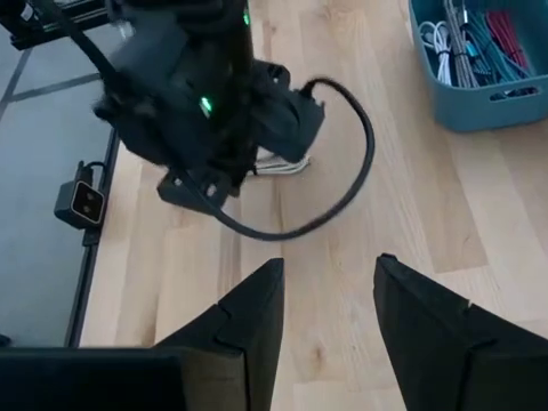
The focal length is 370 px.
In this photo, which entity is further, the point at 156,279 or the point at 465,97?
the point at 156,279

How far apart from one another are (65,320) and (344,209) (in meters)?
0.331

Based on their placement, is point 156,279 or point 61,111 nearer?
point 156,279

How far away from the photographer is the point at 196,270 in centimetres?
40.3

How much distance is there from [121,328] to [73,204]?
0.153m

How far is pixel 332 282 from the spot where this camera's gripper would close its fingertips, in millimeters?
254

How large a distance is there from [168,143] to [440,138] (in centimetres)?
29.5

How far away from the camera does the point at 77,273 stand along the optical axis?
440 millimetres

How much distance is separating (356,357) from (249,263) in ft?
0.464

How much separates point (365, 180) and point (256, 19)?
354 millimetres

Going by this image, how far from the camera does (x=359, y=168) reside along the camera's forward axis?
0.404 meters

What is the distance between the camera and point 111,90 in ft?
0.676

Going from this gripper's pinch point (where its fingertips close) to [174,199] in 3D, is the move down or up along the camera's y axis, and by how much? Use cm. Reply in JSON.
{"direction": "up", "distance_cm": 2.5}

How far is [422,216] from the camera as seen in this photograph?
1.173 ft

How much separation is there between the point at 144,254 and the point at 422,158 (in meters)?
0.330

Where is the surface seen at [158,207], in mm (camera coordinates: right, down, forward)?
(-141, 2, 460)

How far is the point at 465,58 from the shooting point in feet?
1.319

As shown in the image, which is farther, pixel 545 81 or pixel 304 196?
pixel 304 196

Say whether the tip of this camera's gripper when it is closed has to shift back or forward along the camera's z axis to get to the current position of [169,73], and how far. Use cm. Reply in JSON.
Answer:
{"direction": "forward", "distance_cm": 9.9}

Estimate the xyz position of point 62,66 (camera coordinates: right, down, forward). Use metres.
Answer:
(-1.285, -0.843, 2.297)

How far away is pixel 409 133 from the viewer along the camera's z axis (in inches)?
16.05

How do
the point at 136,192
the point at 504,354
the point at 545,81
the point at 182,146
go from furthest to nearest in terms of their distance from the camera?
the point at 136,192 > the point at 545,81 > the point at 182,146 > the point at 504,354

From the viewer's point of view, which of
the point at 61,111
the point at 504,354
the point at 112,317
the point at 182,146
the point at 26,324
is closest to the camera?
the point at 504,354

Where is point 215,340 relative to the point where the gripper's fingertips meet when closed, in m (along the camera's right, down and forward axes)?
(-0.025, 0.003, -0.048)

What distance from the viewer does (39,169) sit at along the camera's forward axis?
189.0 cm

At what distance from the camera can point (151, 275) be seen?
0.416m

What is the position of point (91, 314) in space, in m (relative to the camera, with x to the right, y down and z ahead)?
(-0.201, 0.121, 0.415)
